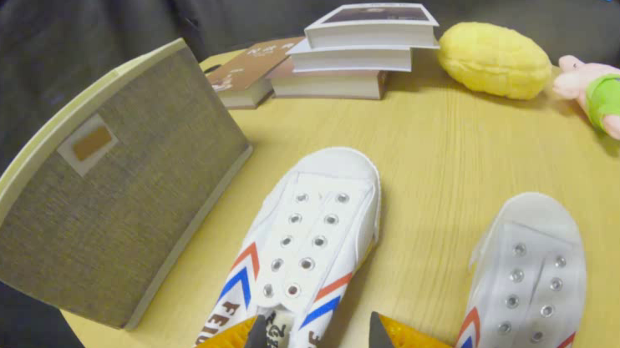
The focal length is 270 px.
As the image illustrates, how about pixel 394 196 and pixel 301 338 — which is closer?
pixel 301 338

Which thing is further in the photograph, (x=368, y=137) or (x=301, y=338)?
(x=368, y=137)

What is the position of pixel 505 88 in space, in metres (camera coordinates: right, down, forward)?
(0.244, -0.140, 0.271)

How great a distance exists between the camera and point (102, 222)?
0.176 m

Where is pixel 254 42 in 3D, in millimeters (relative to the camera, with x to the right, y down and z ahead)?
(-191, -531, 841)

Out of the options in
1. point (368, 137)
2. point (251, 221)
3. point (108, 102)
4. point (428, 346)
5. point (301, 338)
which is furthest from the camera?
point (368, 137)

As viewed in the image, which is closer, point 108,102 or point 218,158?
point 108,102

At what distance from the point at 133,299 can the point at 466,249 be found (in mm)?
306

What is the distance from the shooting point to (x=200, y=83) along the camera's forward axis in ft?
0.790

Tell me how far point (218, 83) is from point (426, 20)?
354mm

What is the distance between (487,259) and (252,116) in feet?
1.181

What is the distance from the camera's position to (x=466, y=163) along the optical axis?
23.7 centimetres

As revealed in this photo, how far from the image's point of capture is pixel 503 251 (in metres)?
0.124

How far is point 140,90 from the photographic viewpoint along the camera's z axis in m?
0.185

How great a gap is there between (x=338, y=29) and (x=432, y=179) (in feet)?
0.800

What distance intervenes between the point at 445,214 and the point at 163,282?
0.911 ft

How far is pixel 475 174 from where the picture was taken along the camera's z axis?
0.227 meters

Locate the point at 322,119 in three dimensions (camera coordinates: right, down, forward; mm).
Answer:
(16, -79, 341)

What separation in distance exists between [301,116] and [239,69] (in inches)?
8.46

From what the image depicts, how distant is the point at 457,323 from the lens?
142 millimetres

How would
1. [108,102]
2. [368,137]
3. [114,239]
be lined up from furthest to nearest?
[368,137]
[114,239]
[108,102]

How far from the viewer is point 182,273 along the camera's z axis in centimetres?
23.1

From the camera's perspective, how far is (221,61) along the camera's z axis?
73.7cm
